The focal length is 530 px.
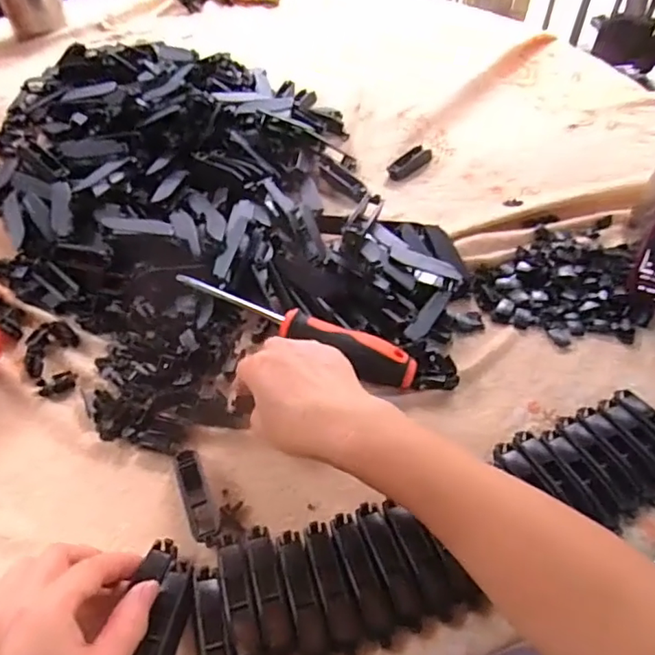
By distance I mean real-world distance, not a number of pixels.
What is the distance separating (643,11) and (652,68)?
0.178 m

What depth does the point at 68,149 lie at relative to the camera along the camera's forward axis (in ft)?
1.804

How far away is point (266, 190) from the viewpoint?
53.6 centimetres

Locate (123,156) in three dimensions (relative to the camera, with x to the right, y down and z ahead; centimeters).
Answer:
(-20.5, -17.2, 53.4)

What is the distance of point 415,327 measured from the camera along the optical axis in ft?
1.426

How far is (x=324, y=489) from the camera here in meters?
0.368

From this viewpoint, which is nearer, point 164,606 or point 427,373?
point 164,606

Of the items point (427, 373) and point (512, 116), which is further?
point (512, 116)

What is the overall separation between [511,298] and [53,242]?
1.374 feet

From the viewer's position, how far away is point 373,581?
0.314 meters

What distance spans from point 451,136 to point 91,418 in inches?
19.71

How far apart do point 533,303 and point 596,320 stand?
53 millimetres

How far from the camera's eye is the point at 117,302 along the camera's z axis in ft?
1.450

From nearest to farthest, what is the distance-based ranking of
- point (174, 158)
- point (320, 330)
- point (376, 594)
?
point (376, 594) → point (320, 330) → point (174, 158)

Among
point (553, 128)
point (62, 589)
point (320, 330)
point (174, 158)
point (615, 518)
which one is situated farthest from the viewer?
point (553, 128)

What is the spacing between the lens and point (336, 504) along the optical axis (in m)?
0.359

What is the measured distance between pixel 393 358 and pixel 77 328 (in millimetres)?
264

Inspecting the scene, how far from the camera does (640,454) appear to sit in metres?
0.366

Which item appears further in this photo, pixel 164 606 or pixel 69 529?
pixel 69 529

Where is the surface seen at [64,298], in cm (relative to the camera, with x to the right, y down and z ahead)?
(-22.9, -2.5, 46.2)

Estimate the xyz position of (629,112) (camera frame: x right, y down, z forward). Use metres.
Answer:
(0.378, -0.268, 0.664)

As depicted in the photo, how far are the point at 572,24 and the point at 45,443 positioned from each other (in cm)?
196.0

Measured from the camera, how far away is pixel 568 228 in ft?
1.730
